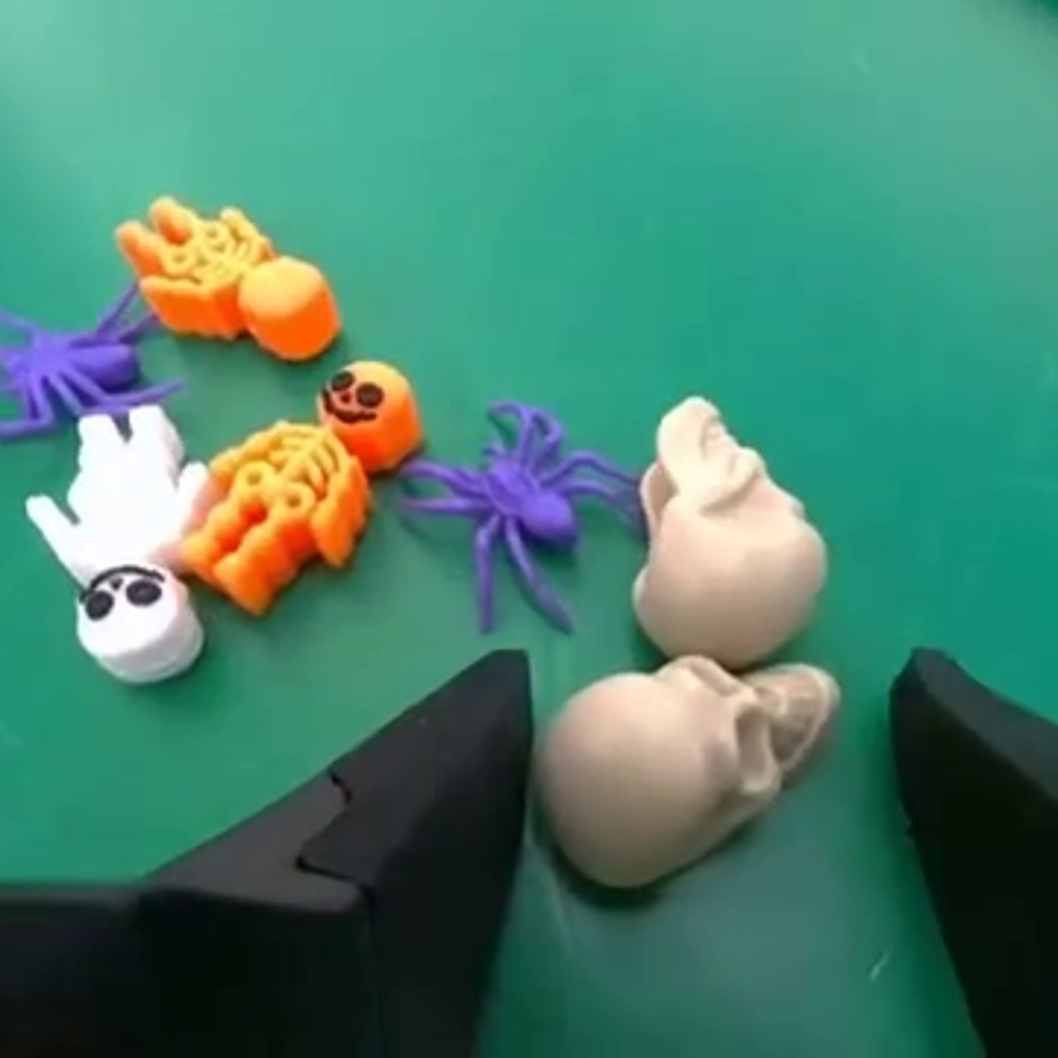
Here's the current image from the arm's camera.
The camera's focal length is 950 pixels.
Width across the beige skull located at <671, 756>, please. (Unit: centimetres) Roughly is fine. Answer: 2 centimetres.
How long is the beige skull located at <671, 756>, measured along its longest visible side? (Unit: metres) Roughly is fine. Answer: 0.03 metres.
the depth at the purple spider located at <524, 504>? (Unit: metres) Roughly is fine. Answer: 0.12 metres.
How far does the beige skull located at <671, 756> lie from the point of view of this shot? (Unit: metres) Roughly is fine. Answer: 0.09 metres.
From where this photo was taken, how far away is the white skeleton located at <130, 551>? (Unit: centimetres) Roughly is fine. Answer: 11 centimetres.
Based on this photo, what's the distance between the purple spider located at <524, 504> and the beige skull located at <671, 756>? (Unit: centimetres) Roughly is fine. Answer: 4 centimetres.
